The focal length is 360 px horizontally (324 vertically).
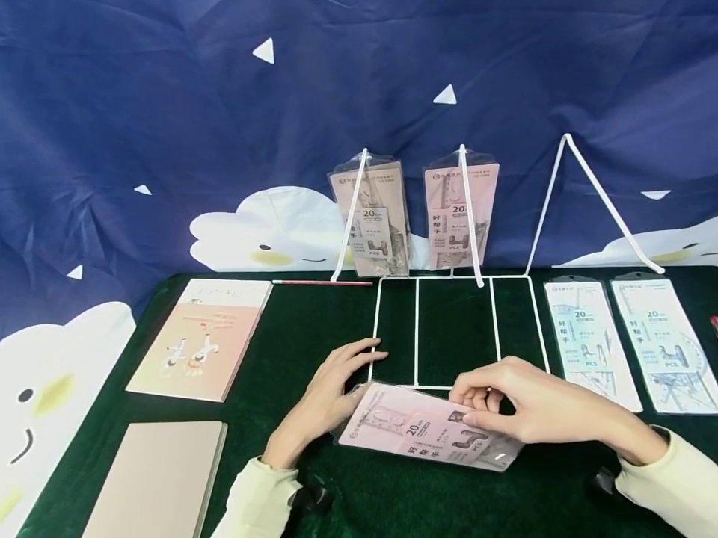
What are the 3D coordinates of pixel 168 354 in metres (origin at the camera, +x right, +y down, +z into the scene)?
(-0.320, 0.161, 0.640)

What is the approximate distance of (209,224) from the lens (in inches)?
22.73

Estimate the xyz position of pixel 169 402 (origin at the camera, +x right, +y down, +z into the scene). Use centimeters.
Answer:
(-29.4, 23.3, 59.2)

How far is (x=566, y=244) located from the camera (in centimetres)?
50.7

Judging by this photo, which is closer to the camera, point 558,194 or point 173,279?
point 558,194

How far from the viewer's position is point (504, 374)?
339mm

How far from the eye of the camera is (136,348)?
26.59 inches

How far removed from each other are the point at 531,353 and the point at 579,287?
0.155 meters

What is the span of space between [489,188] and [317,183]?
0.219 metres

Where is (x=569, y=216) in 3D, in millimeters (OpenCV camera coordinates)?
(285, -80, 457)

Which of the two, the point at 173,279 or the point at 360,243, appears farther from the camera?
the point at 173,279

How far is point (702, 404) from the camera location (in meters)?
0.418

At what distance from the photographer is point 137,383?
614mm

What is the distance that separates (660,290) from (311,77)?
0.592 meters

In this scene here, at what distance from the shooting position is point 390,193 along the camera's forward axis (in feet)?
1.462

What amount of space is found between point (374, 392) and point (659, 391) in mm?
394

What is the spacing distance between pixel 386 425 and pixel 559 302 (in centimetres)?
36.2

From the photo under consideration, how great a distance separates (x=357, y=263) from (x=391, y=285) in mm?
101

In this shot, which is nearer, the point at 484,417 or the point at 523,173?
the point at 484,417

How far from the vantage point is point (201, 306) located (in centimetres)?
69.1

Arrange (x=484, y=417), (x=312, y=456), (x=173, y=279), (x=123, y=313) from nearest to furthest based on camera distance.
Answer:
(x=484, y=417) → (x=312, y=456) → (x=123, y=313) → (x=173, y=279)

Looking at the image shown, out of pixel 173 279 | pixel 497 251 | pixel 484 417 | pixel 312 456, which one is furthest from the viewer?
pixel 173 279

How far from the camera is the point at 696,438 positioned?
40.3cm
